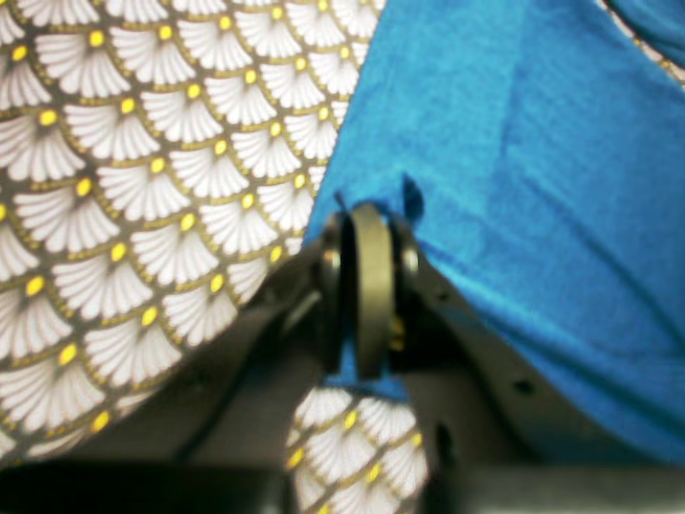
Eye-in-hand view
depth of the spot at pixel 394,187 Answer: The camera is separated from the spot at pixel 394,187 by 0.206 m.
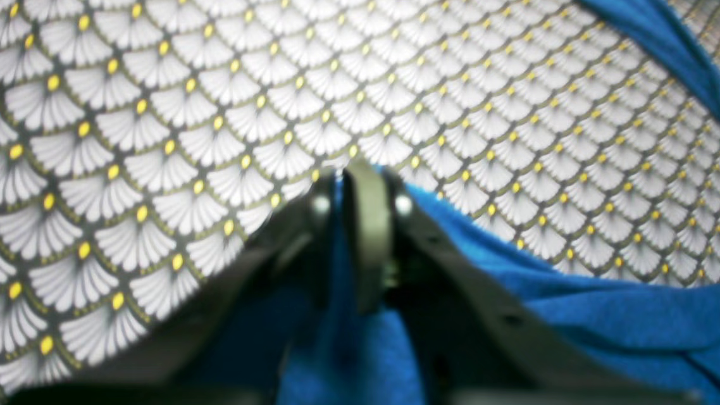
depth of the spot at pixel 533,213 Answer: The camera is separated from the spot at pixel 533,213 by 0.226 m.
